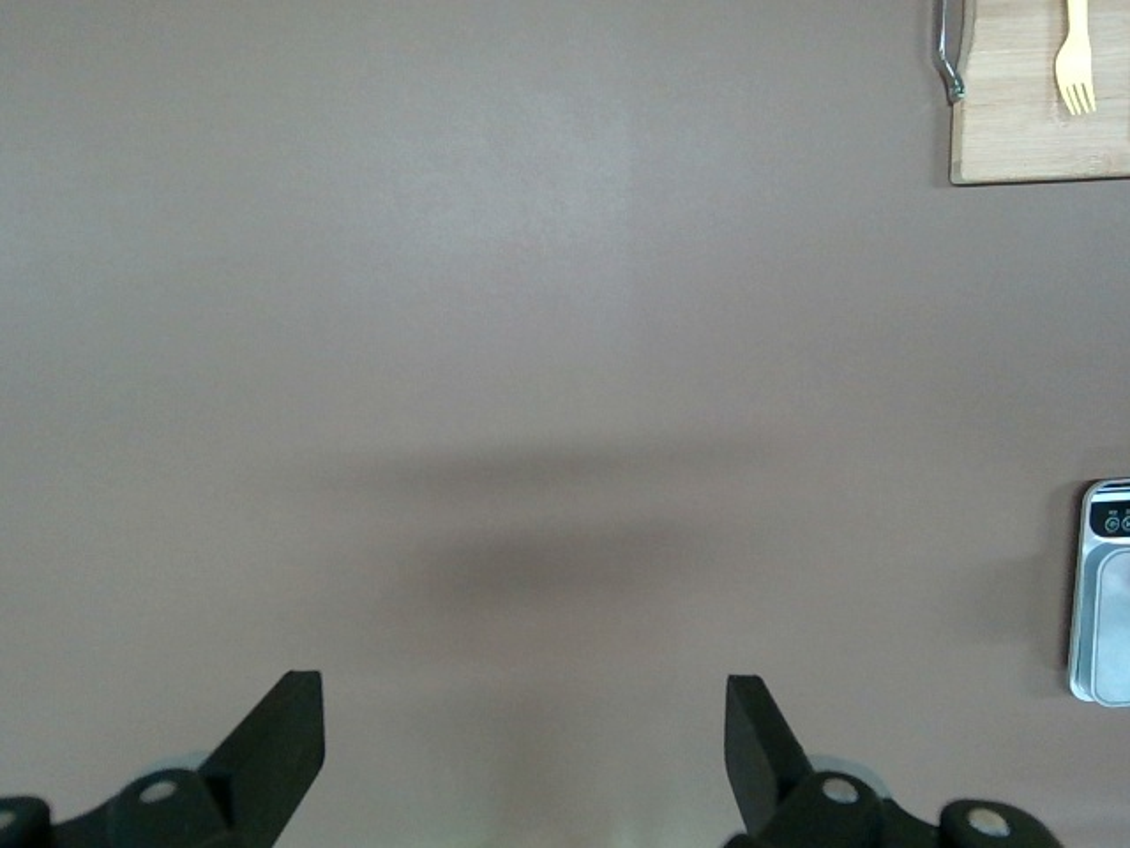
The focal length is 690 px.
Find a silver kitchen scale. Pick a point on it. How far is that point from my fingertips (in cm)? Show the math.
Where the fingertips would meet: pixel (527, 690), depth ≈ 16.4 cm
Silver kitchen scale: pixel (1100, 622), depth ≈ 57.8 cm
Ahead = object depth − fingertip depth = 57.8 − 16.4 = 41.4 cm
Right of the fingertips ≈ 46.2 cm
Down from the fingertips ≈ 10.0 cm
Distance = √(ahead² + right² + down²) = √(41.4² + 46.2² + 10.0²) = 62.8 cm
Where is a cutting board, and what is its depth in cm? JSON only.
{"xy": [1017, 133], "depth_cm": 52.7}
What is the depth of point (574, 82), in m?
0.511
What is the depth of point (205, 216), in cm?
52.4
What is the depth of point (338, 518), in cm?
57.4
